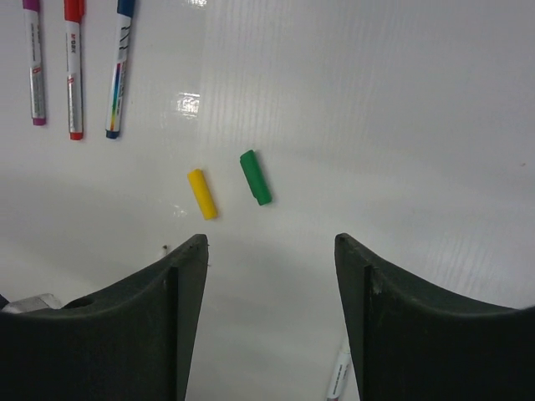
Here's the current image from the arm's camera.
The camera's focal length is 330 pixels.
Prompt: Toward which side of the photo does the yellow cap near 202,195 have to be moved to sit in line with the gripper?
A. right
B. left
Response: A

Prompt: is the claw on the right of the green cap near 255,177?
A. Yes
B. No
Response: A

